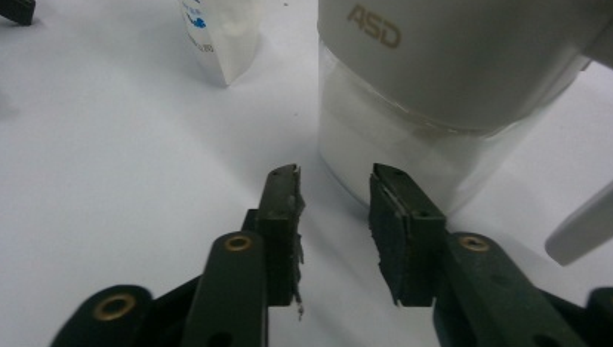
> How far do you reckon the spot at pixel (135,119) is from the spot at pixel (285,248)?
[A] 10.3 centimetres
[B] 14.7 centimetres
[B]
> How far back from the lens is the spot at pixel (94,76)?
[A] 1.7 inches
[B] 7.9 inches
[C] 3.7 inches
[B]
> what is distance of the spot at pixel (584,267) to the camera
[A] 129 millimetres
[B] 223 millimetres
[A]
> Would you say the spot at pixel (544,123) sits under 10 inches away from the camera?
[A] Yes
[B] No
[A]
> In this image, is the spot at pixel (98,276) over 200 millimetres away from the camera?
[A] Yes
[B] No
[B]
